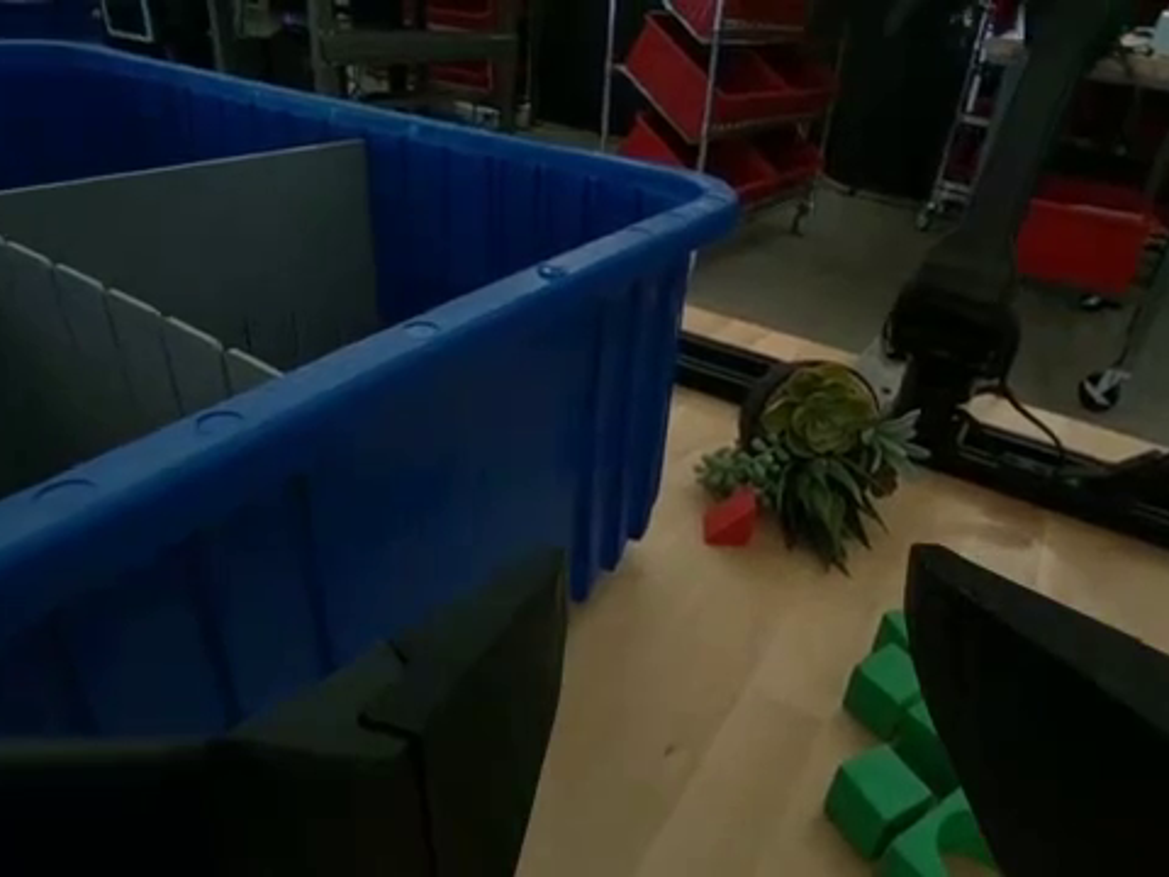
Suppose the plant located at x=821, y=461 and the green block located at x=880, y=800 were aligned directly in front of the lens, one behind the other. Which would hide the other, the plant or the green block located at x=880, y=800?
the green block
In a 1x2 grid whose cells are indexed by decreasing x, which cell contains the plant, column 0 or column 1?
column 0
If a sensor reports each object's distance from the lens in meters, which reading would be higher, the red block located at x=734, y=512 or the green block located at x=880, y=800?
the red block
